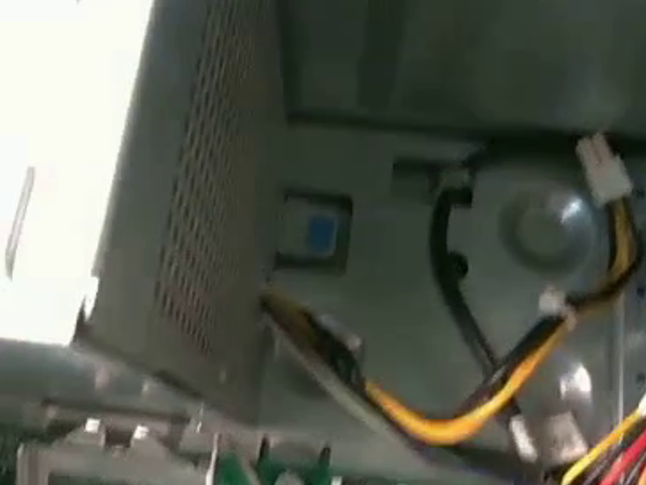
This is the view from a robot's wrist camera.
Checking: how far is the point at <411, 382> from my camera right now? 8.2 in
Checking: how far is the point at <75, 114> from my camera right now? 2.5 in
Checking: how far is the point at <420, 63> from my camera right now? 7.4 in
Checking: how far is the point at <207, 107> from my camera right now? 3.9 in
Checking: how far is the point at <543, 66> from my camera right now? 7.1 in
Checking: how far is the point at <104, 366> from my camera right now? 3.0 in
